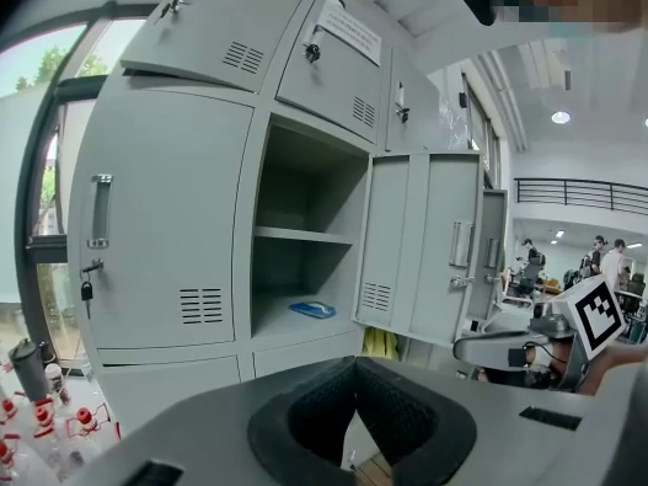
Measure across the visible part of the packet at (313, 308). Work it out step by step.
Real size ~ 12.5 cm
Endpoints: (292, 303), (335, 315)
Size in the image = sqrt((335 - 292)**2 + (315 - 303)**2) = 45 px
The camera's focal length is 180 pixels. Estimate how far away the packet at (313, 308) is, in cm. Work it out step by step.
Distance from the camera = focal length * real size / size in the image = 180 * 12.5 / 45 = 50.0 cm
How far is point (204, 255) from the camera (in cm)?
25.1
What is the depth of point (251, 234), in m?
0.294
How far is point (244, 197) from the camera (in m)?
0.273
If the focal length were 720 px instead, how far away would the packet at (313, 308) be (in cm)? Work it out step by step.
Distance from the camera = focal length * real size / size in the image = 720 * 12.5 / 45 = 200.0 cm
